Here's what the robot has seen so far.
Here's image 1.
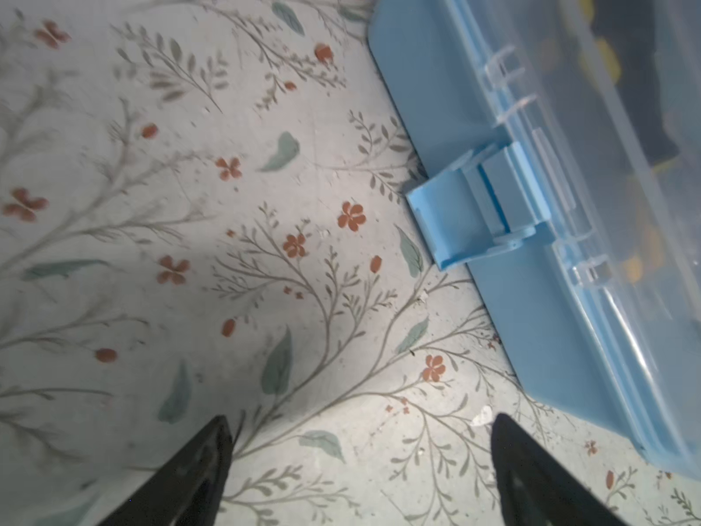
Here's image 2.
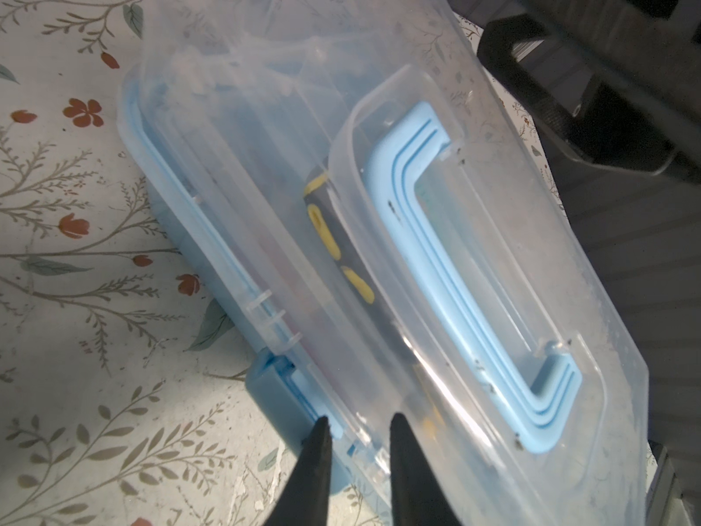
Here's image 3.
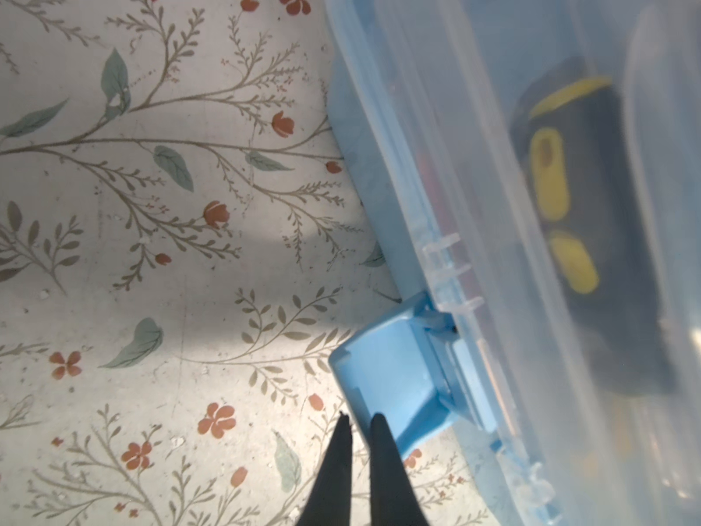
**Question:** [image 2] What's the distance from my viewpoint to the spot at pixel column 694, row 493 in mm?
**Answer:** About 455 mm from the camera.

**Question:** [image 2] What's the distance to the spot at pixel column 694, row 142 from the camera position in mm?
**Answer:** Close to 67 mm.

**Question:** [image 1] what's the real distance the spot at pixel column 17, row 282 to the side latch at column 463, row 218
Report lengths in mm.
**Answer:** ~201 mm

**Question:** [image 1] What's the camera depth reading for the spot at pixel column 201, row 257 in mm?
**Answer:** It's about 147 mm away.

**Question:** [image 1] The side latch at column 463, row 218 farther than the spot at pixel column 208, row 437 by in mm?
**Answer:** The side latch at column 463, row 218 is 69 mm farther back.

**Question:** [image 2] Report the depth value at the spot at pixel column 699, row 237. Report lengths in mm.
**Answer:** It's 418 mm away.

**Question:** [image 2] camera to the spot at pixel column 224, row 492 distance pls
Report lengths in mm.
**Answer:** About 154 mm.

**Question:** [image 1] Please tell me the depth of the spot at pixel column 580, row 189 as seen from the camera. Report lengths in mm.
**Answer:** Approximately 111 mm.

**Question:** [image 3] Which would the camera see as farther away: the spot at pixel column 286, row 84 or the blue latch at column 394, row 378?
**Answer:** The spot at pixel column 286, row 84 is deeper.

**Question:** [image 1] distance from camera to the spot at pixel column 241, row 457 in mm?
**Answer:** Approximately 142 mm.

